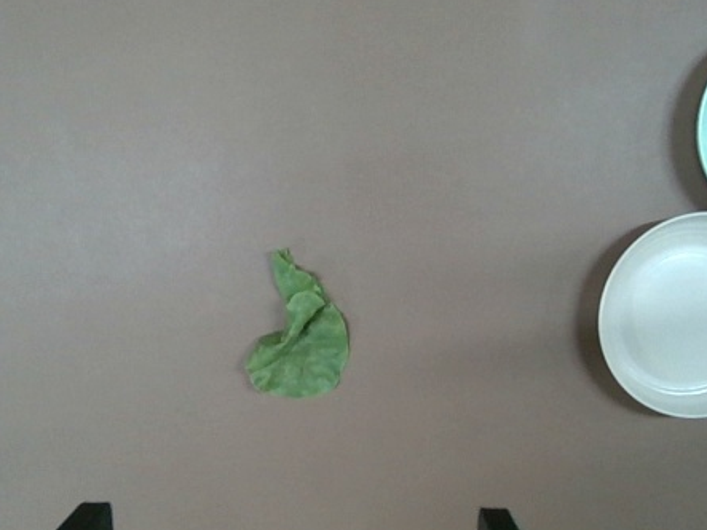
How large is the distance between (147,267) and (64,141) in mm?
143

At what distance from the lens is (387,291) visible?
61.0cm

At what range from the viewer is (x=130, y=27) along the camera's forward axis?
0.588 m

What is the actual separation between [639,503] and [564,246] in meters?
0.280

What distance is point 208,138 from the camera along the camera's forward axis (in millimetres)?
597

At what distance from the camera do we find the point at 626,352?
609 mm

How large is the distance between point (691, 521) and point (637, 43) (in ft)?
1.584

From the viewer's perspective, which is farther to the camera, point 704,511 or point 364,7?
point 704,511

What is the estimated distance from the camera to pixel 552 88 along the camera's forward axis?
0.603m

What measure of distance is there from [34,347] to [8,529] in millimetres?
198

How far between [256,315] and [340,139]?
189 mm

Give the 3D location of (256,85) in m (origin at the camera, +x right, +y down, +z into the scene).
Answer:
(-0.093, -0.169, 0.595)

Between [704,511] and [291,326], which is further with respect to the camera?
[704,511]

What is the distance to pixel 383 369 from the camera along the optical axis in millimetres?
615

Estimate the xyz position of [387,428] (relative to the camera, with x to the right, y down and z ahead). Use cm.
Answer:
(3.4, 16.6, 61.8)

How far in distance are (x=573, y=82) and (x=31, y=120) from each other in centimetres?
51.9

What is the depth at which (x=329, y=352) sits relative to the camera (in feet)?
1.975

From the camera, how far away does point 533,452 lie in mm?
624

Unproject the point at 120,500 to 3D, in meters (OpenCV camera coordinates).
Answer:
(-0.241, 0.243, 0.615)

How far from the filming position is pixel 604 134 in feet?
1.990
